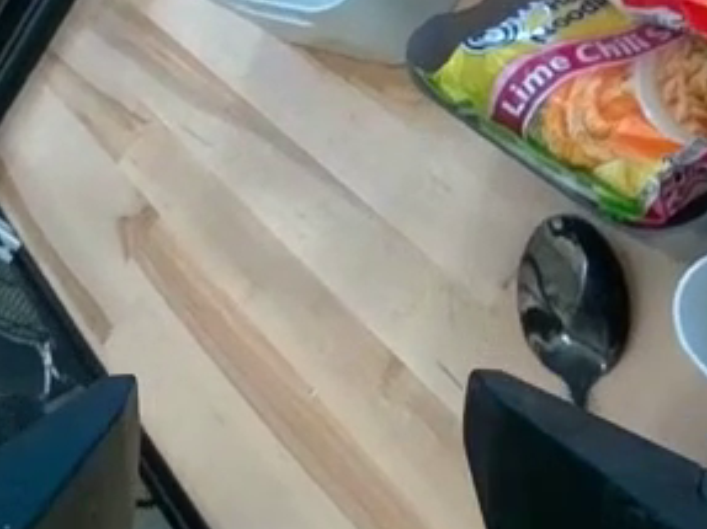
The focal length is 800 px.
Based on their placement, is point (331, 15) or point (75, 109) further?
point (75, 109)

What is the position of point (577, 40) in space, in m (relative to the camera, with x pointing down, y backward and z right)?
(-0.080, -0.301, 0.078)

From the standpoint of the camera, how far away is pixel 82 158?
1.828ft

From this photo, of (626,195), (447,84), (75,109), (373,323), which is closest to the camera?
(626,195)

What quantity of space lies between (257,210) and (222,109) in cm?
7.8

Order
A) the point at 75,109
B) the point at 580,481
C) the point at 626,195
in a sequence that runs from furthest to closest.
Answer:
the point at 75,109 → the point at 626,195 → the point at 580,481

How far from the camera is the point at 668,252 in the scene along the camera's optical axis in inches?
13.30

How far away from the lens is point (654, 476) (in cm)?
7.8

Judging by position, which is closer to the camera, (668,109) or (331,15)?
(668,109)

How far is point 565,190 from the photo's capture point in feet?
0.955

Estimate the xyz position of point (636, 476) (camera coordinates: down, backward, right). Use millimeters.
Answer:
(20, -78, 26)

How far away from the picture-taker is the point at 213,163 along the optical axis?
48.6 cm

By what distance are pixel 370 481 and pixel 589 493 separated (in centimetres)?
31.7

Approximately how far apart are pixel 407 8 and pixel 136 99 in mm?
233

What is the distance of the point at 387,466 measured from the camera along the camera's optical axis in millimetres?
383

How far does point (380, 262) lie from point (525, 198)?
7.7 cm

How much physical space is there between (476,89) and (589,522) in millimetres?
249

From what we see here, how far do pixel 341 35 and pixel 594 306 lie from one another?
0.172 m

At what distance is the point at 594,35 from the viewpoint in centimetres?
30.1

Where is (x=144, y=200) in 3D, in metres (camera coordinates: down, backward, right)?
(-0.042, -0.512, -0.138)

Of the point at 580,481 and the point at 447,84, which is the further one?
the point at 447,84

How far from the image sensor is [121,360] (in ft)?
1.608

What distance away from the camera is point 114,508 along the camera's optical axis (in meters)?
0.087
